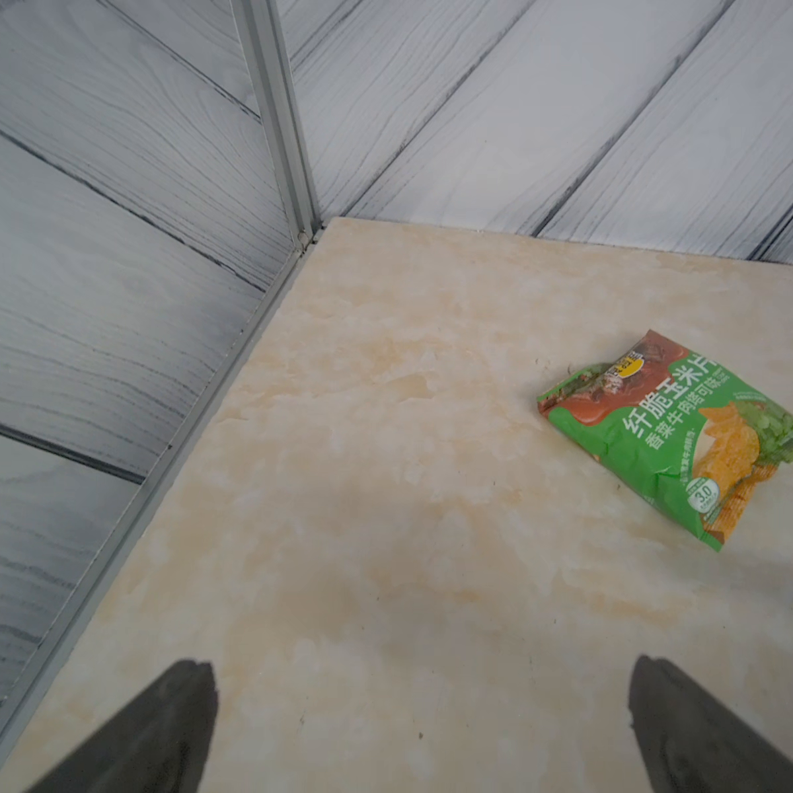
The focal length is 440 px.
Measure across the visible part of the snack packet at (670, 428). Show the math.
Physical size ≈ 10.6 cm
Opposite edges: (626, 483), (721, 366)
Apparent size = √((721 − 626)² + (483 − 366)²) = 151 px
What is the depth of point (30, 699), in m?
0.254
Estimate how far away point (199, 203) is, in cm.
39.8
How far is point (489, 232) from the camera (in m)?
0.496
